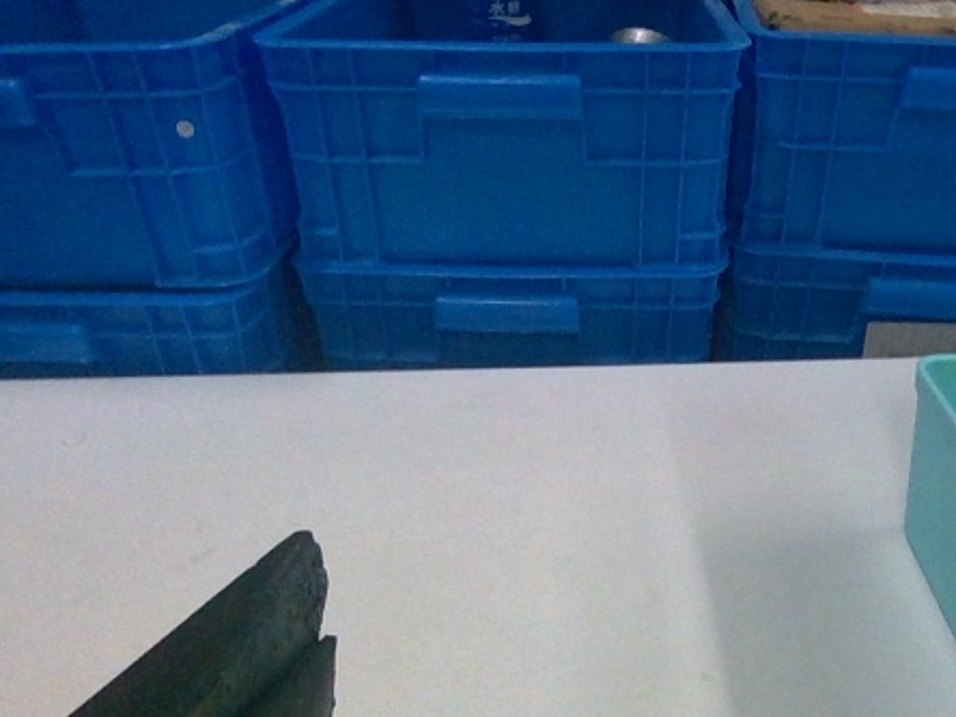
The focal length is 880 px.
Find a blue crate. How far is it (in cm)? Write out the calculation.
Pixel: (560, 151)
Opposite edges: (285, 113), (730, 113)
Apparent size = 730 - 285 = 445 px
Real size ~ 28.6 cm
Depth = focal length * real size / apparent size = 880 * 28.6 / 445 = 56.6 cm
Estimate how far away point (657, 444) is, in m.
0.52
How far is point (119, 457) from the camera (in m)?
0.51
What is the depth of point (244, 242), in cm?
56.5
